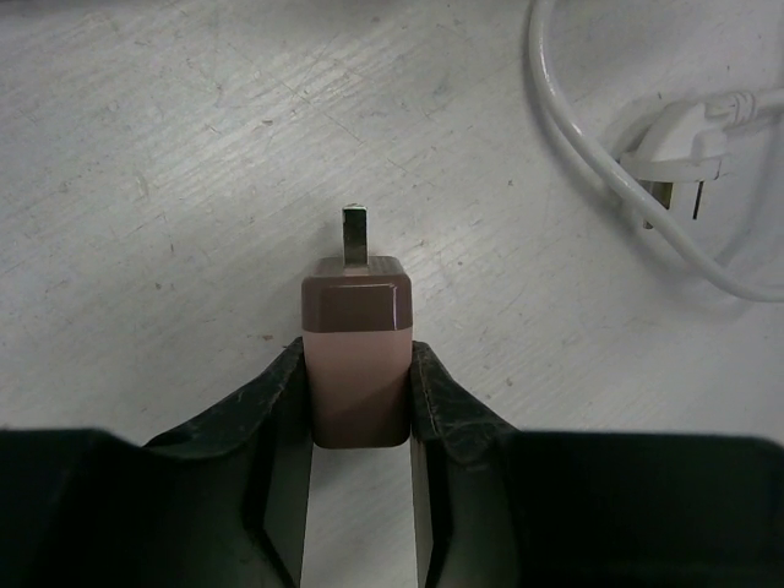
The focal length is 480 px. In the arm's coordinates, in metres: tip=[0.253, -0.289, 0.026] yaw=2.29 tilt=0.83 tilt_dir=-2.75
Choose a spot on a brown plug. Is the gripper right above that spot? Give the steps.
Brown plug: pixel (358, 317)
Going straight down, the gripper lands at: (365, 352)
Error right in the image ≈ -0.012 m
Error up in the image ≈ 0.017 m
Image right, in the arm's axes = (cos(yaw), sin(yaw)) = (cos(2.29), sin(2.29)) = (-0.659, 0.752)
Image up, in the arm's axes = (-sin(yaw), cos(yaw)) = (-0.752, -0.659)
Move = error right · image right + error up · image up = -0.012 · (-0.659, 0.752) + 0.017 · (-0.752, -0.659) = (-0.005, -0.020) m
New position = tip + move = (0.253, -0.289) + (-0.005, -0.020) = (0.248, -0.309) m
Distance to move = √((-0.005)² + (-0.020)²) = 0.021 m
Lined up (within 0.02 m)? 0.021 ≥ 0.02, so no
